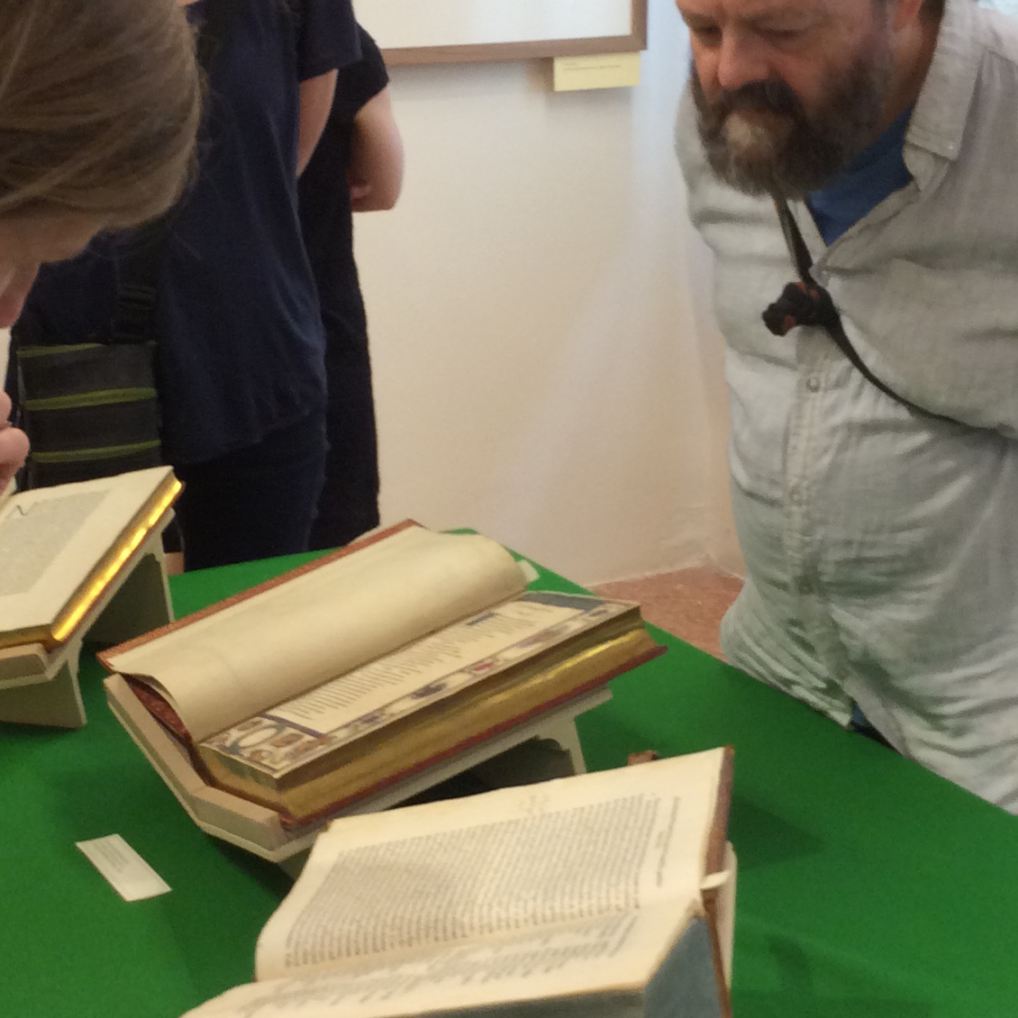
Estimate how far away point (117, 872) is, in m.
1.239
